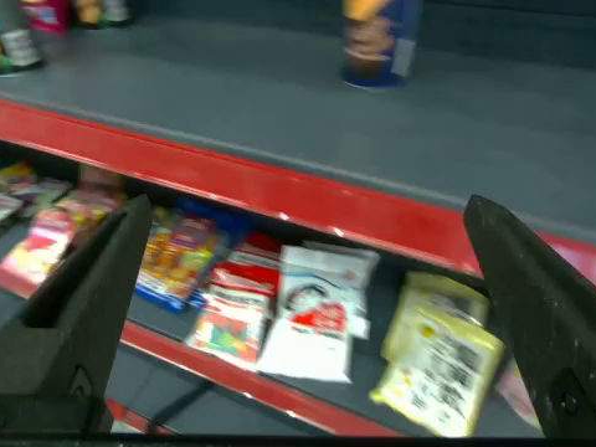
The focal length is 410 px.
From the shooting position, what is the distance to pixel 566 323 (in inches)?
3.26

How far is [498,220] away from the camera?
0.12 metres

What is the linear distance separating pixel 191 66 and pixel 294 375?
1.534 feet

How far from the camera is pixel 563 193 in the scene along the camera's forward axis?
0.31m

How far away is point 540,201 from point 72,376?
31.6 centimetres

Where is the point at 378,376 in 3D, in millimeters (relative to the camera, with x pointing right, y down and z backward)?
(124, 238, -642)

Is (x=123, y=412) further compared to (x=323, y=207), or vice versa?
(x=123, y=412)

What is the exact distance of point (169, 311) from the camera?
0.71 meters

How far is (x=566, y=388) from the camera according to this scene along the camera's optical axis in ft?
0.27

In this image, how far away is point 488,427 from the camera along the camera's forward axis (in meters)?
0.60

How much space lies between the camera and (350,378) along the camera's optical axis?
0.64m

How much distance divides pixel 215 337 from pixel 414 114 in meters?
0.47

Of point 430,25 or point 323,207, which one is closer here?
point 323,207

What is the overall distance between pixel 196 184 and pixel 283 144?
88mm

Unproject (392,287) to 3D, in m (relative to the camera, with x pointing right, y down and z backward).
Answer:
(0.172, 0.117, -0.753)

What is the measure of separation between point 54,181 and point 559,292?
3.644ft

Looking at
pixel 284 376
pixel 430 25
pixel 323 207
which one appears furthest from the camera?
pixel 284 376

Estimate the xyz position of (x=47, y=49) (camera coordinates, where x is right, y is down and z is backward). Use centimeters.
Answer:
(-33.0, -23.0, -52.3)

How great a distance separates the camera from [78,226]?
823mm

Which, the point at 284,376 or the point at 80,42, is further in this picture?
the point at 284,376

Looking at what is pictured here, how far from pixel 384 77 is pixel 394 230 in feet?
0.63

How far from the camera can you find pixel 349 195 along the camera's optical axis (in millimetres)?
317

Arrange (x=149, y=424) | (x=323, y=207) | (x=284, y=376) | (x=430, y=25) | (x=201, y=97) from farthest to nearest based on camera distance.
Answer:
1. (x=149, y=424)
2. (x=284, y=376)
3. (x=430, y=25)
4. (x=201, y=97)
5. (x=323, y=207)
